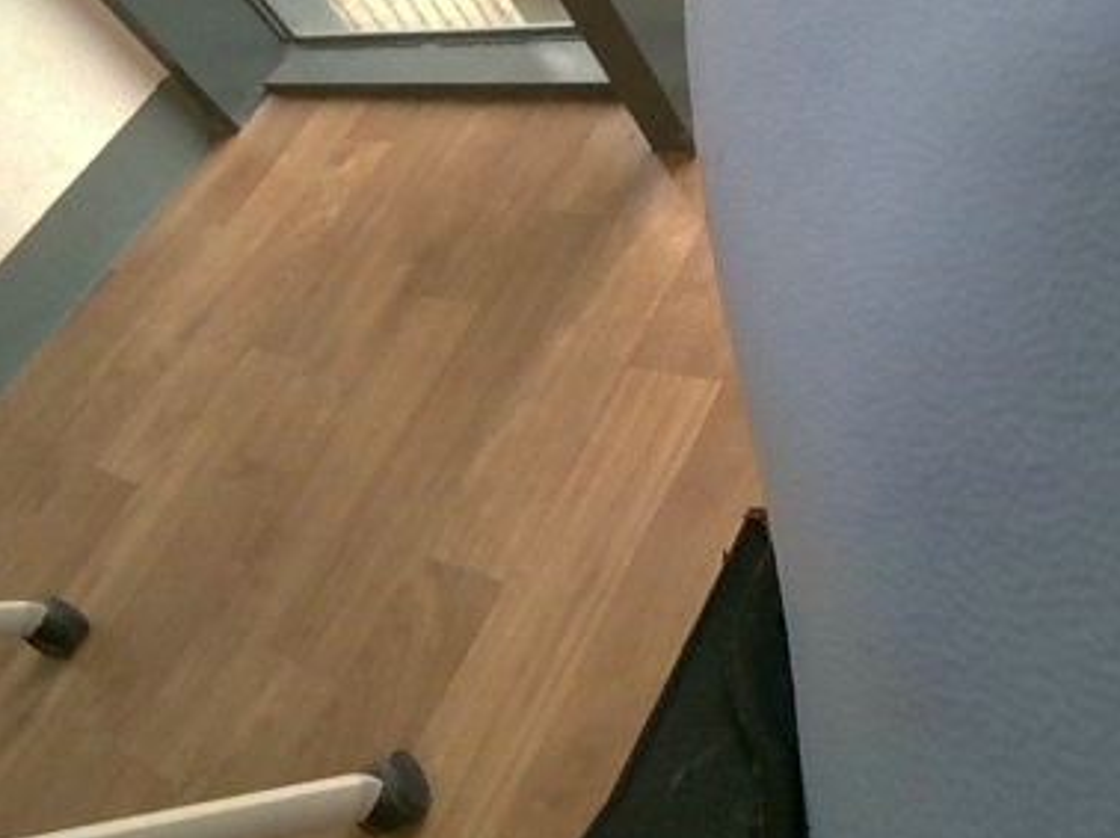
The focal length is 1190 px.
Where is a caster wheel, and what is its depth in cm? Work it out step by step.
Position in the image: (404, 786)
Edges: (395, 753), (395, 827)
Apparent size = 827 − 753 = 74 px
Real size ≈ 4.7 cm
Depth = focal length × real size ÷ apparent size = 1190 × 4.7 ÷ 74 = 75.6 cm
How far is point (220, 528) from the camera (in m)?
1.089
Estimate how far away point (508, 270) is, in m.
1.168
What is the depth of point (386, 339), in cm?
117.7
